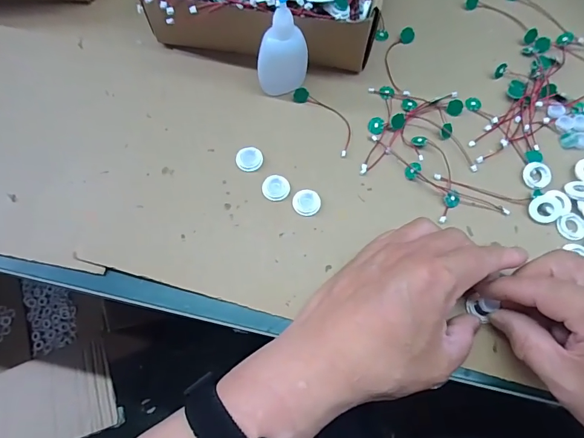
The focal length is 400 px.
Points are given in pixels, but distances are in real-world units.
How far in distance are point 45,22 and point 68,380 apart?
573mm

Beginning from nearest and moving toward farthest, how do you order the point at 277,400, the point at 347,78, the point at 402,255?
the point at 277,400
the point at 402,255
the point at 347,78

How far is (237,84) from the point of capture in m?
0.383

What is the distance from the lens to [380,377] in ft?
0.788

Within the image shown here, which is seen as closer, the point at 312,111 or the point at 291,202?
the point at 291,202

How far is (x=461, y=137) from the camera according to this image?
36.1 cm

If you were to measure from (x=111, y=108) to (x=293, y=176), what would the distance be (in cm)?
18.1

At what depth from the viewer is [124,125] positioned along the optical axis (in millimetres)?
363

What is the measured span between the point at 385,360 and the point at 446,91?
260 mm

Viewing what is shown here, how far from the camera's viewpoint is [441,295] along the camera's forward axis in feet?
0.809

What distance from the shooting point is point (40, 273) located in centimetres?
30.8

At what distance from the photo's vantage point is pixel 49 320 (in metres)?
0.991

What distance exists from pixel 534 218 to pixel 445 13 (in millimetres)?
232

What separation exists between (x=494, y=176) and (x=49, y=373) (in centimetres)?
76.2

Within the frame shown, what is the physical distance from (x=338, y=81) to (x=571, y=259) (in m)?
0.240

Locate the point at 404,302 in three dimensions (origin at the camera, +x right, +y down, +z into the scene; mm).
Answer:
(68, 50, 245)

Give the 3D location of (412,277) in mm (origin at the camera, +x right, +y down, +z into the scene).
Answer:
(74, 36, 249)

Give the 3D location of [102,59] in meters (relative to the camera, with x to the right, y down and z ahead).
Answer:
(-0.185, -0.156, 0.395)

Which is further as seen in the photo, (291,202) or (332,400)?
(291,202)

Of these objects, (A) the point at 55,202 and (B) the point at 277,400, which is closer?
(B) the point at 277,400

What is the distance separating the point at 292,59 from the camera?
13.67 inches

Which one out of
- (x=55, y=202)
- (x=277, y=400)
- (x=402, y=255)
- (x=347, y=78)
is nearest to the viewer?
(x=277, y=400)

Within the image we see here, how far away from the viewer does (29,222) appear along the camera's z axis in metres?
0.329
